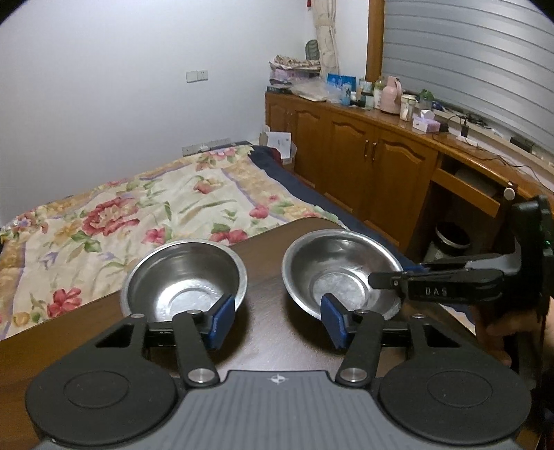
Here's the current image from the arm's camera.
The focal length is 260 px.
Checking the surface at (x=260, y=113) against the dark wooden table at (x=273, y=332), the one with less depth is the dark wooden table at (x=273, y=332).
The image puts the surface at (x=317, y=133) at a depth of 1.59 metres.
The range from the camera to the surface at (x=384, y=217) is 1.37 metres.
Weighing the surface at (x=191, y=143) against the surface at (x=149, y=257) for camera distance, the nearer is the surface at (x=149, y=257).
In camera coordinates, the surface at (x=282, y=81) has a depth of 1.73 metres.
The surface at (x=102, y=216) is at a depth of 0.84 metres.
